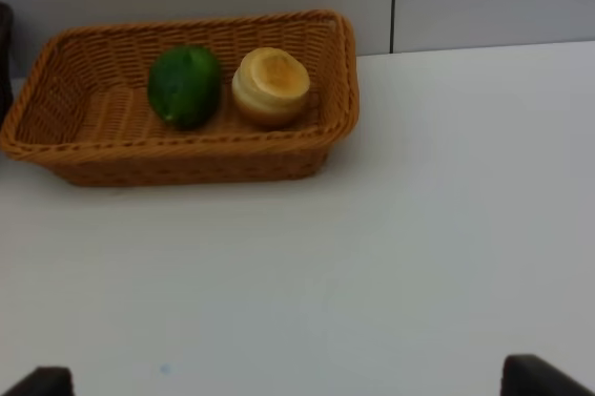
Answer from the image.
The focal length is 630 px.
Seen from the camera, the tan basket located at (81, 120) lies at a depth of 62.2cm.
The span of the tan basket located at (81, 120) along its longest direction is 29.2cm.
